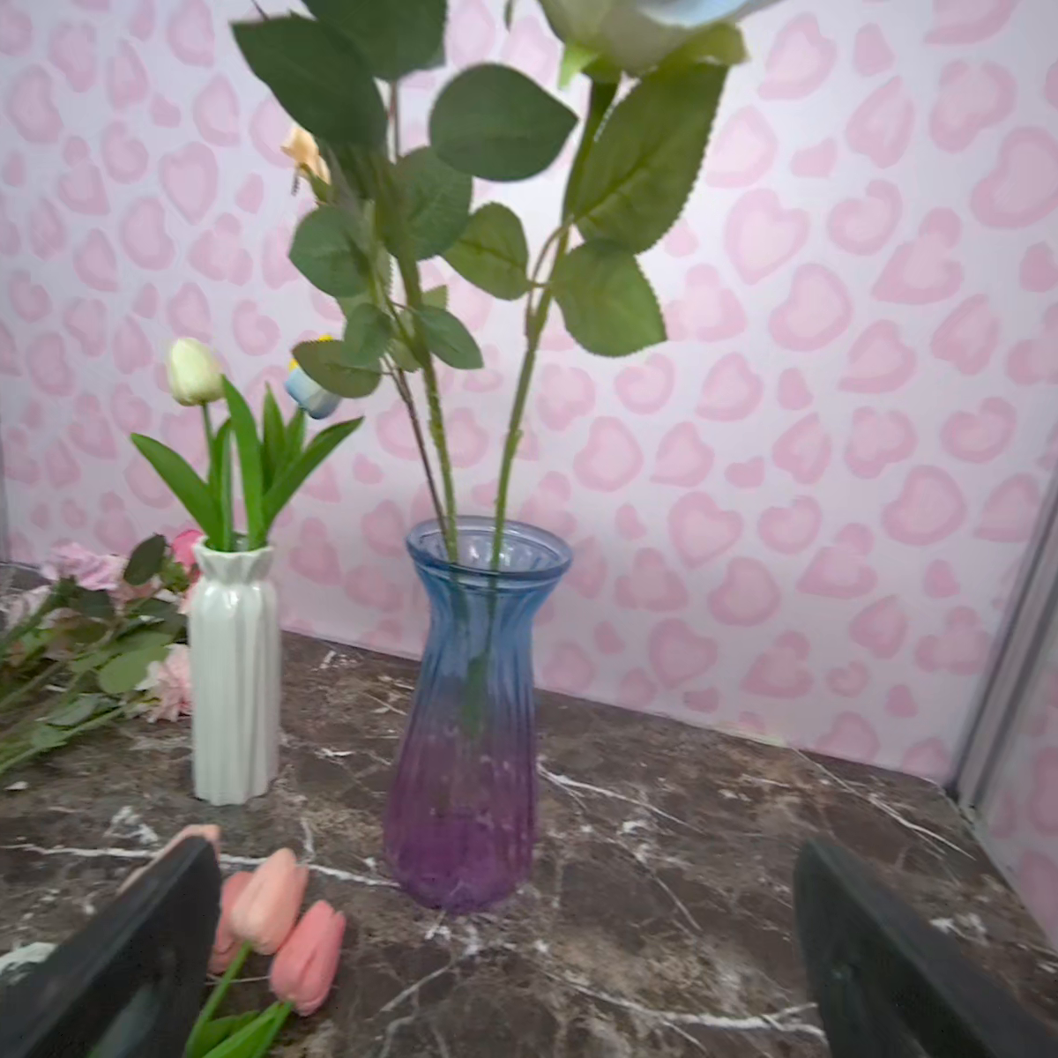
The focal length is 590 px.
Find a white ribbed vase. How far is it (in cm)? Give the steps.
Location: (236, 607)
Endpoints: (231, 553), (239, 803)
Apparent size = sqrt((239 - 231)**2 + (803 - 553)**2) = 250 px
Physical size ~ 17.8 cm
Distance from the camera = focal length * physical size / apparent size = 590 * 17.8 / 250 = 42.0 cm
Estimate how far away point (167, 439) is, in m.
0.723
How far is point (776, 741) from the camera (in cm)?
62.4
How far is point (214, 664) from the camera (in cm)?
40.5
